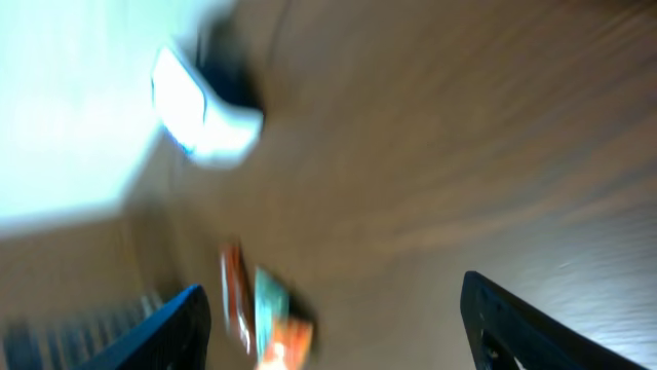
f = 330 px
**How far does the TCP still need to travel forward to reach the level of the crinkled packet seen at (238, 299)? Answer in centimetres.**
Roughly 28.9 cm.

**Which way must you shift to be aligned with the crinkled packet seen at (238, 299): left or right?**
The crinkled packet seen at (238, 299)? left.

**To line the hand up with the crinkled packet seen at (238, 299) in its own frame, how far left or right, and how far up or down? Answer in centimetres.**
Move the gripper 12.6 cm left and 27.5 cm down.

